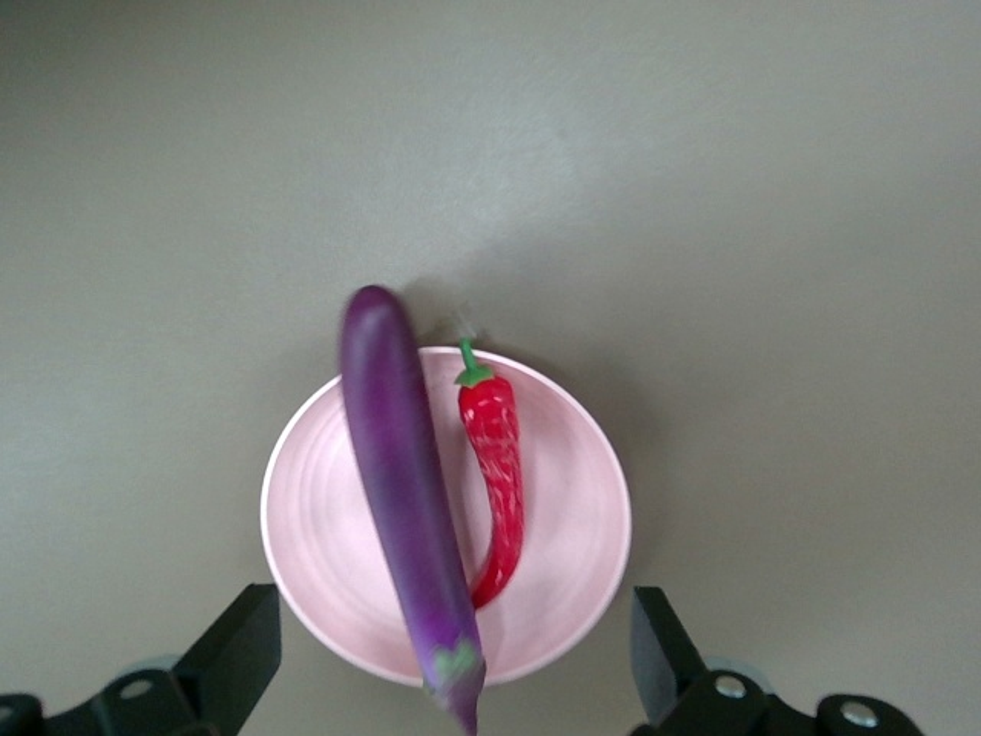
In this image, is the pink plate at column 325, row 558 less than 8 cm from the tips of the fingers? True or false?
false

